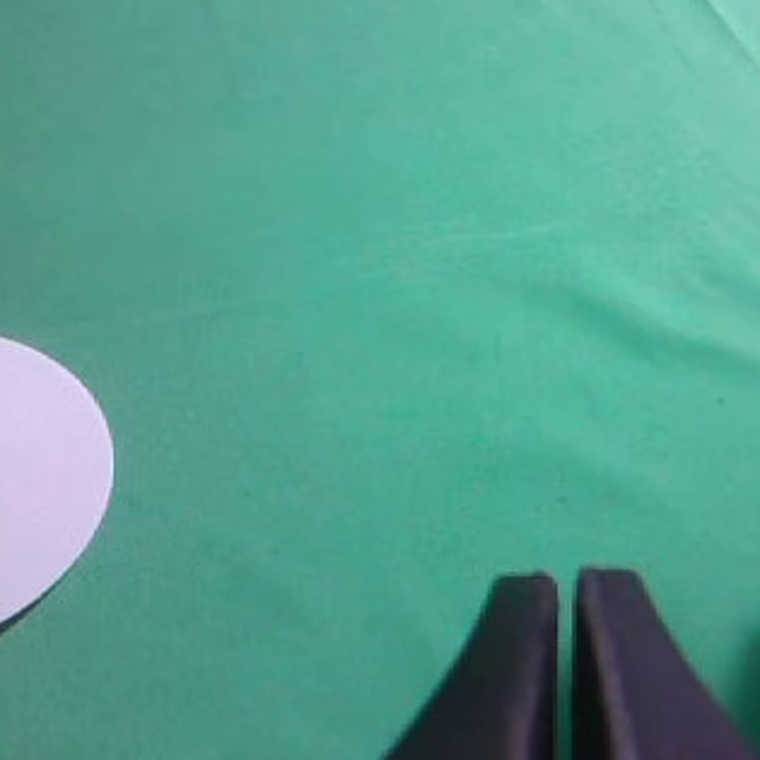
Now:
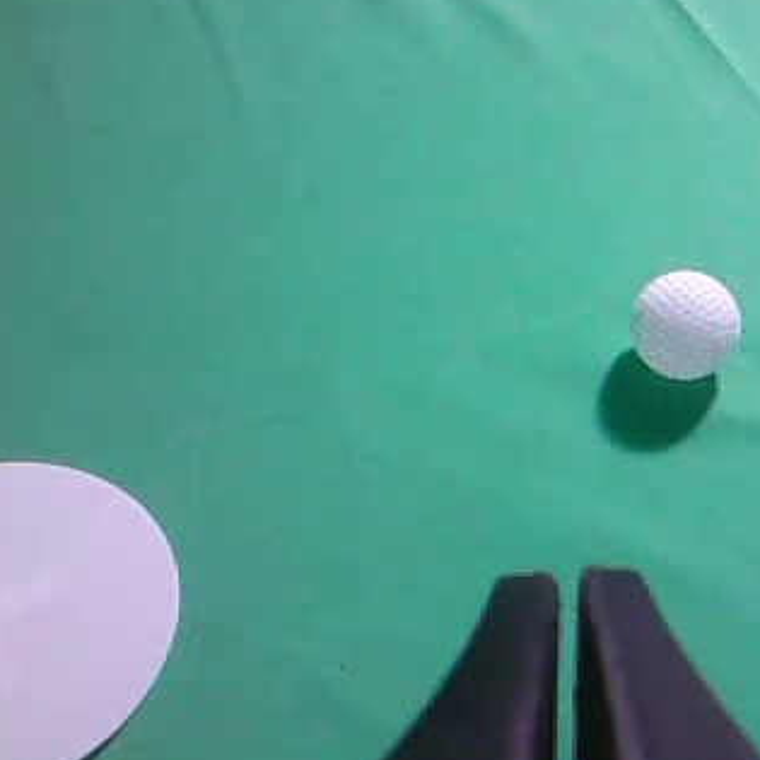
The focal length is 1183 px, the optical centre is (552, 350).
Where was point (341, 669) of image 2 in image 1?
[275, 554]
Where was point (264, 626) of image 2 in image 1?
[198, 507]
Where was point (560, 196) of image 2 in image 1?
[532, 117]
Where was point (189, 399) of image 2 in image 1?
[137, 283]
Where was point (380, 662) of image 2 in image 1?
[315, 550]
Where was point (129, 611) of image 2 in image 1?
[59, 483]
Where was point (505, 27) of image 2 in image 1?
out of view
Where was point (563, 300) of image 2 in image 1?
[527, 217]
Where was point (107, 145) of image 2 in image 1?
[70, 32]
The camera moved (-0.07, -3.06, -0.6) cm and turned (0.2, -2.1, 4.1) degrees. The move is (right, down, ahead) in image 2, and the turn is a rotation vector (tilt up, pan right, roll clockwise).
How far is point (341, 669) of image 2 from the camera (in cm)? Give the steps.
In image 1: (275, 554)
Lens distortion: small
Corrected for the turn = (275, 554) rotated by (-0.2, 2.1, -4.1) degrees = (335, 574)
Parallax in y = 574 − 669 = -95 px
Pixels from centre = 574 − 350 = 224 px
Depth = (focal length × move down − pixels from centre × move ahead) / parallax = (1183 × (-3.06) − 224 × (-0.6)) / (-95) = (-3619.98 − (-134.4)) / (-95) = -3485.58 / (-95) = 36.7 cm
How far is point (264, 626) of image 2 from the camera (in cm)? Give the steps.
In image 1: (198, 507)
Lens distortion: small
Corrected for the turn = (198, 507) rotated by (-0.2, 2.1, -4.1) degrees = (257, 533)
Parallax in y = 533 − 626 = -93 px
Pixels from centre = 533 − 350 = 183 px
Depth = (focal length × move down − pixels from centre × move ahead) / parallax = (1183 × (-3.06) − 183 × (-0.6)) / (-93) = (-3619.98 − (-109.8)) / (-93) = -3510.18 / (-93) = 37.7 cm
